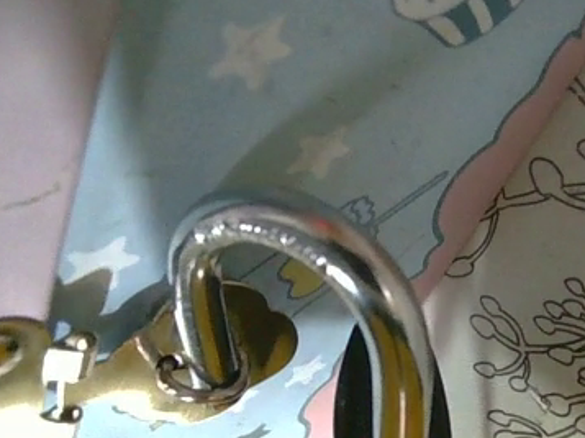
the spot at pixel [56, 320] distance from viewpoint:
6.6cm
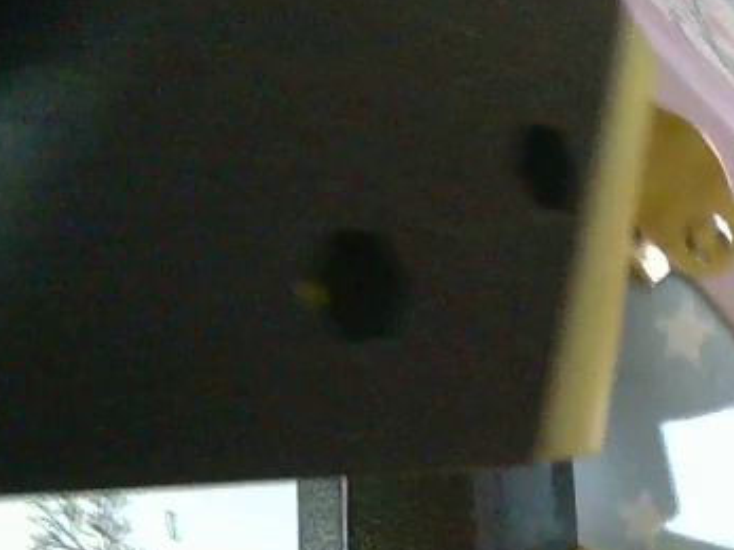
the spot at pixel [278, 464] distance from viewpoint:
3.7cm
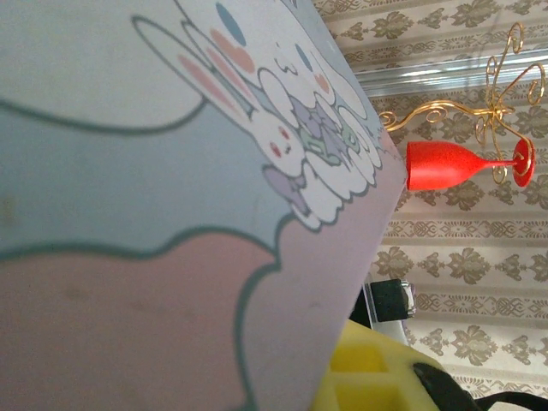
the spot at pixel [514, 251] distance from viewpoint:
60.7cm
